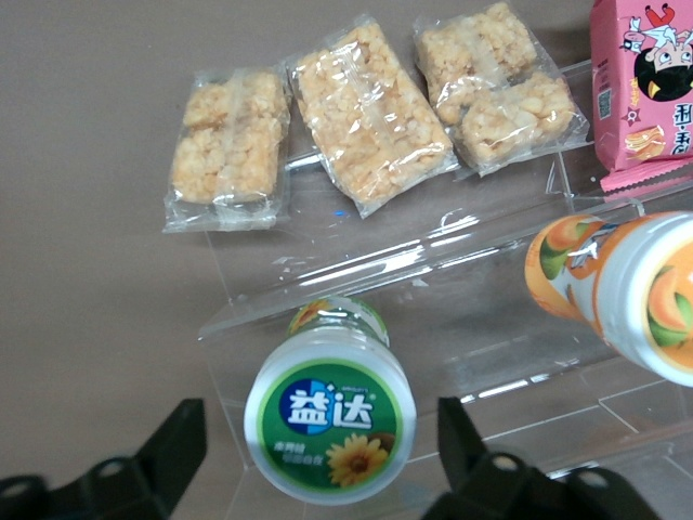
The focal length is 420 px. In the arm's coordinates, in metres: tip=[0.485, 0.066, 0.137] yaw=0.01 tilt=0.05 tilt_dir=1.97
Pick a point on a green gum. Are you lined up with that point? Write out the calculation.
Green gum: pixel (329, 412)
Where the gripper would land: (325, 404)
Gap right in the image ≈ 0.004 m
Gap up in the image ≈ 0.008 m
Image right, in the arm's axes = (cos(yaw), sin(yaw)) = (cos(0.01), sin(0.01)) = (1.000, 0.010)
Image up, in the arm's axes = (-sin(yaw), cos(yaw)) = (-0.010, 1.000)
Move = gap right * image right + gap up * image up = 0.004 * (1.000, 0.010) + 0.008 * (-0.010, 1.000) = (0.004, 0.008) m
New position = tip + move = (0.485, 0.066) + (0.004, 0.008) = (0.489, 0.074) m
Distance to move = sqrt(0.004^2 + 0.008^2) = 0.009 m
Lined up (within 0.02 m)? 0.009 < 0.02, so yes
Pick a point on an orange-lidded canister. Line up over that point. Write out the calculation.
Orange-lidded canister: pixel (633, 291)
Where the gripper would land: (325, 404)
Gap right in the image ≈ 0.097 m
Gap up in the image ≈ 0.043 m
Image right, in the arm's axes = (cos(yaw), sin(yaw)) = (cos(0.01), sin(0.01)) = (1.000, 0.010)
Image up, in the arm's axes = (-sin(yaw), cos(yaw)) = (-0.010, 1.000)
Move = gap right * image right + gap up * image up = 0.097 * (1.000, 0.010) + 0.043 * (-0.010, 1.000) = (0.097, 0.044) m
New position = tip + move = (0.485, 0.066) + (0.097, 0.044) = (0.582, 0.110) m
Distance to move = sqrt(0.097^2 + 0.044^2) = 0.107 m
Lined up to begin with (within 0.02 m)? 0.107 >= 0.02, so no
